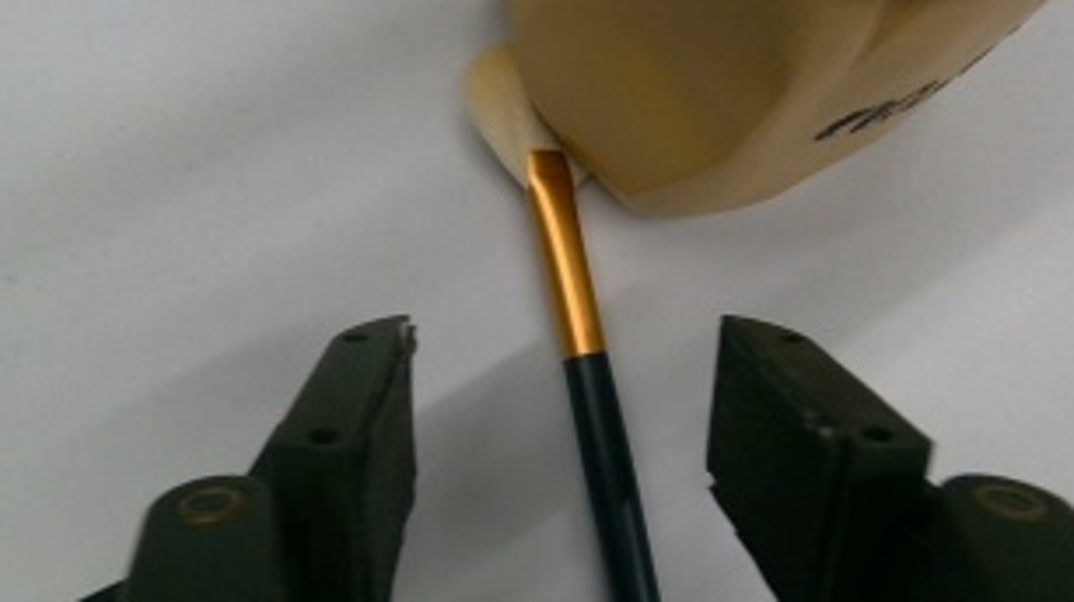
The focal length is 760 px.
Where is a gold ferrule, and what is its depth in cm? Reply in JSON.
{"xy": [554, 190], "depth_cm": 12.6}
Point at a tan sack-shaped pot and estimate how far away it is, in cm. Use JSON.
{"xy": [718, 71], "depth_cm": 9.2}
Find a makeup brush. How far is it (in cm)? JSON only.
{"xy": [516, 134], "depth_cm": 12.6}
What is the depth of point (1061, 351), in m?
0.137
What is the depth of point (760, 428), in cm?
9.0
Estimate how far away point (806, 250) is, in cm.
13.5
